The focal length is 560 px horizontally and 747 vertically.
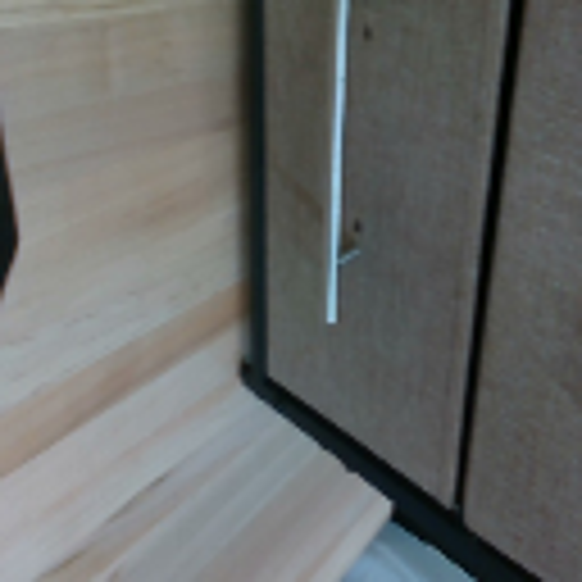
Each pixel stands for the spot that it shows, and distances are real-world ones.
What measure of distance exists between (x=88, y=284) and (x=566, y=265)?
1.065 ft

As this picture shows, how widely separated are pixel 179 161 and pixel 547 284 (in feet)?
0.924

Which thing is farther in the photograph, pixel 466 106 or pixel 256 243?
pixel 256 243

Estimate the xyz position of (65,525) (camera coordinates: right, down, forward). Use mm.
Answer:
(-175, 137, 440)

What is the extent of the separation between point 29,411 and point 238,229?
21.1cm

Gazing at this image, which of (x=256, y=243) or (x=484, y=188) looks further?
(x=256, y=243)

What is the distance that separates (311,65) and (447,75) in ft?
0.370

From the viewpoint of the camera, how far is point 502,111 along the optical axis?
351 millimetres

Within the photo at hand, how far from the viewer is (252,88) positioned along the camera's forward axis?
18.87 inches

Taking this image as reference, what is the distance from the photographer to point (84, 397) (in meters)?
0.432

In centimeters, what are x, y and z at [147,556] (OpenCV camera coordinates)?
(-13.0, 18.1, 51.2)

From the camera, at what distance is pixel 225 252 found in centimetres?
51.3

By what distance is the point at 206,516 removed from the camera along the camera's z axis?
0.563 m

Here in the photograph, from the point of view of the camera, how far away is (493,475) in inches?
16.10

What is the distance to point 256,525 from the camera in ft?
2.065

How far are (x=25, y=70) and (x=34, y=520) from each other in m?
0.240

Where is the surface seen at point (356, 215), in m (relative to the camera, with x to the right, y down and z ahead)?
(0.051, -0.043, 0.440)

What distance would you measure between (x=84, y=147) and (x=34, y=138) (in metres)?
0.035

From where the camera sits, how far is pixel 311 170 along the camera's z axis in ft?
1.503

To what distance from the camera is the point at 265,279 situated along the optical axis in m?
0.521
